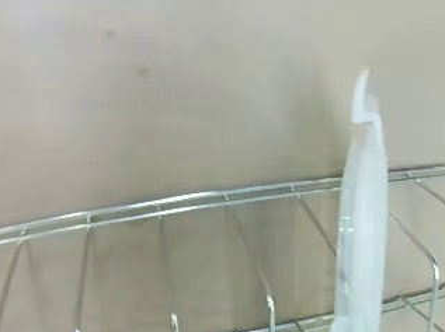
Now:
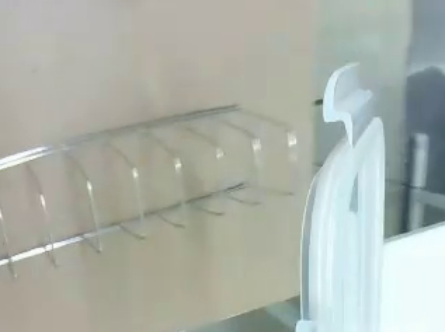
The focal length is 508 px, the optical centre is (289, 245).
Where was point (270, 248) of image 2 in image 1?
out of view
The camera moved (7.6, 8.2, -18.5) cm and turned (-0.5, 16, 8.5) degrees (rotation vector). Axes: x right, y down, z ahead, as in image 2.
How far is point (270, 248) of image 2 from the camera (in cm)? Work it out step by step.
In image 1: out of view, so can't triangulate
Depth: about 60.1 cm
